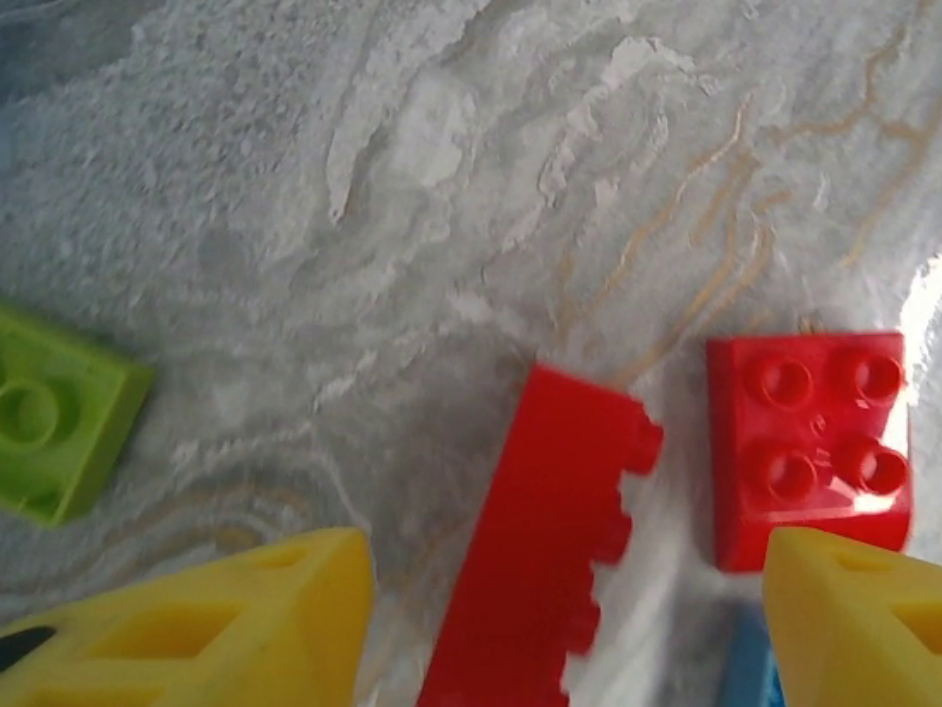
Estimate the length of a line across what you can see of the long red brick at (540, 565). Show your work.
Physical span ≈ 2.1 cm
Edge pixels: (471, 542), (593, 584)
Apparent span = √((593 - 471)² + (584 - 542)²) = 129 px
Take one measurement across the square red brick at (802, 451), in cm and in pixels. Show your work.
Physical span ≈ 3.4 cm
Edge pixels: (712, 455), (906, 448)
Apparent span = √((906 - 712)² + (455 - 448)²) = 194 px
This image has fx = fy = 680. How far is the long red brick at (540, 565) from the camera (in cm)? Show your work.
Depth = focal length × physical span / apparent span = 680 × 2.1 / 129 = 11.1 cm
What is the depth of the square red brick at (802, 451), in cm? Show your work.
Depth = focal length × physical span / apparent span = 680 × 3.4 / 194 = 11.9 cm
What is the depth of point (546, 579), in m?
0.107
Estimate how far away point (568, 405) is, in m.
0.107
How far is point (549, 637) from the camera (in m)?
0.107
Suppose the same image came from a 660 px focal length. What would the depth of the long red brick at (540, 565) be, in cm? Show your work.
Depth = focal length × physical span / apparent span = 660 × 2.1 / 129 = 10.7 cm
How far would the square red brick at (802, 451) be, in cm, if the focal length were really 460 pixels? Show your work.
Depth = focal length × physical span / apparent span = 460 × 3.4 / 194 = 8.1 cm
